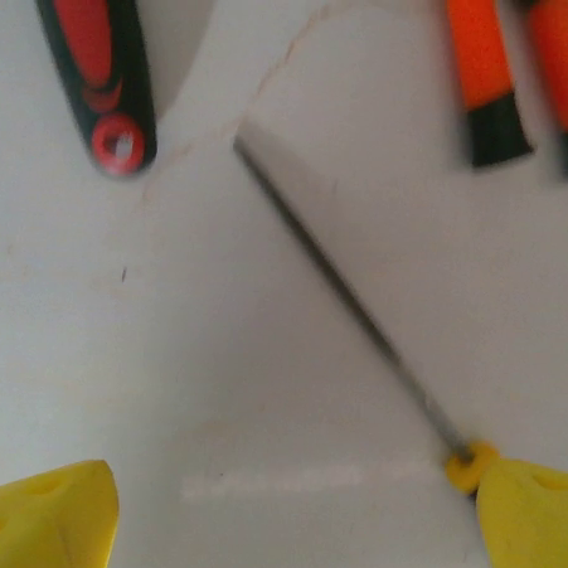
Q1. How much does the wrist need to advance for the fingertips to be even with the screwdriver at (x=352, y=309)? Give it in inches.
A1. 2.1 in

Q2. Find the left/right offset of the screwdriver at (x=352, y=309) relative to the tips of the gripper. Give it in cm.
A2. right by 1.5 cm

